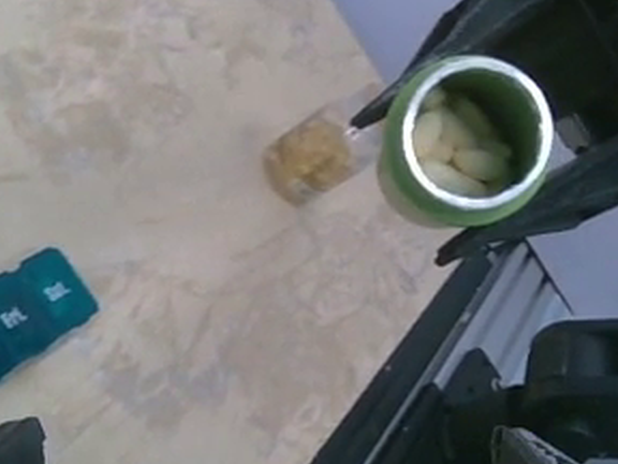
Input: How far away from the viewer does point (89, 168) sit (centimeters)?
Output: 47.8 centimeters.
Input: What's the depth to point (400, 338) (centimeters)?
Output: 62.8 centimeters.
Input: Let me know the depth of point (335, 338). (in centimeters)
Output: 57.4 centimeters.
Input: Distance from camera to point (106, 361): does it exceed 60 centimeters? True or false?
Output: False.
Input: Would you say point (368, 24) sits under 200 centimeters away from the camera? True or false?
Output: True.
